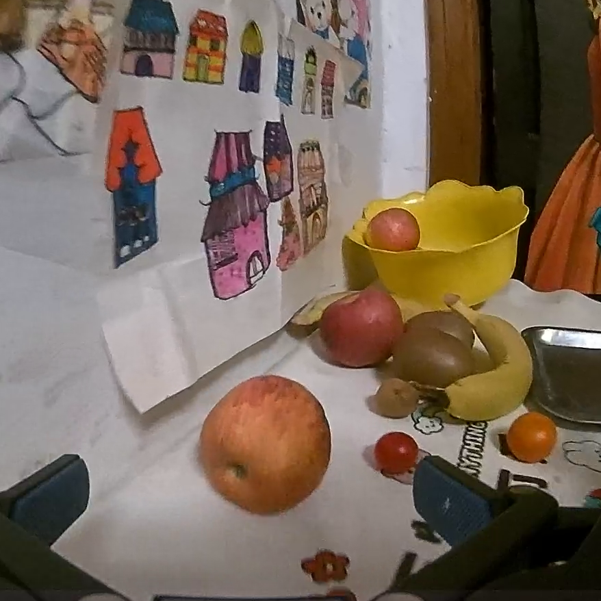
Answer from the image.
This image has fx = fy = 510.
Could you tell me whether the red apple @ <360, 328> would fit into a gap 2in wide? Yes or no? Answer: no
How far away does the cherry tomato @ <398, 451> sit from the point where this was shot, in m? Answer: 0.275m
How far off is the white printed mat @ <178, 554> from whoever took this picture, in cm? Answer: 22.0cm
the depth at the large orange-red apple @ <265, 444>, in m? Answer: 0.227m
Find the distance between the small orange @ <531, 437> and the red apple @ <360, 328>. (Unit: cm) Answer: 16.2cm
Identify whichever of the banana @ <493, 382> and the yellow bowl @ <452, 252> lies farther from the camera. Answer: the yellow bowl
